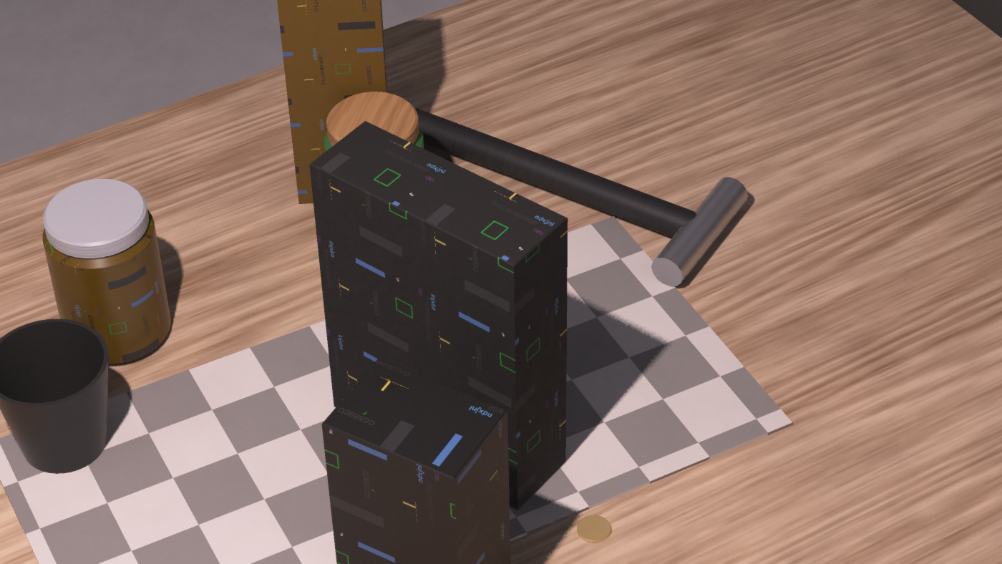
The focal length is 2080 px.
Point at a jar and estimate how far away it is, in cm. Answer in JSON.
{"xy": [107, 265], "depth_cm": 146.5}
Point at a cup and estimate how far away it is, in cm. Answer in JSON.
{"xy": [53, 376], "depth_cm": 147.4}
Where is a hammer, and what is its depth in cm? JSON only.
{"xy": [600, 193], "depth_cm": 163.2}
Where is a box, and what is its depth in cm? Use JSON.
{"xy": [446, 287], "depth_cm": 132.5}
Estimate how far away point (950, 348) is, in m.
1.534
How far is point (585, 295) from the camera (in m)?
1.579
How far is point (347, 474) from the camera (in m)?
1.277
